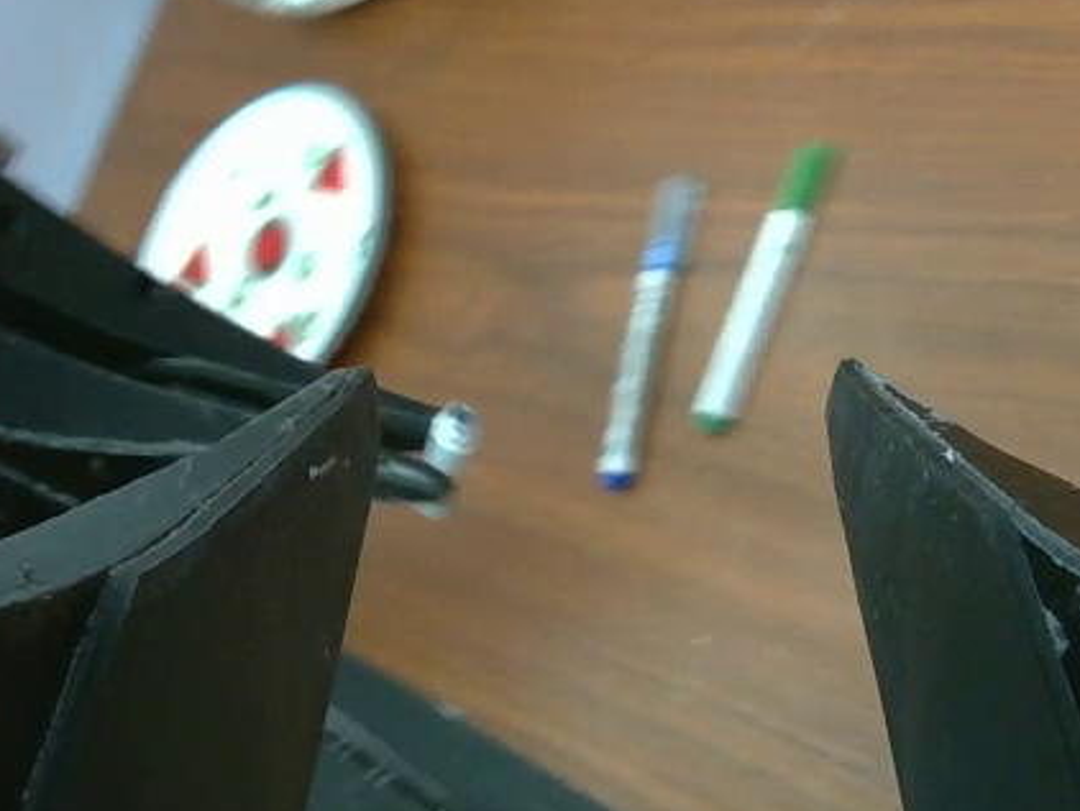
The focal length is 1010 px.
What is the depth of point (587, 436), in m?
0.43
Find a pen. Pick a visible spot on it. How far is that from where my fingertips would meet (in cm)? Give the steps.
Where the fingertips would meet: at (599, 387), depth ≈ 14.9 cm
Pen: at (676, 200), depth ≈ 43.2 cm
Ahead = object depth - fingertip depth = 43.2 - 14.9 = 28.3 cm
Right of the fingertips ≈ 3.0 cm
Down from the fingertips ≈ -4.6 cm
Total distance = sqrt(ahead^2 + right^2 + down^2) = sqrt(28.3^2 + 3.0^2 + (-4.6)^2) = 28.8 cm
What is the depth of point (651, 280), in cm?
42.5
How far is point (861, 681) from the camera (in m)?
0.34
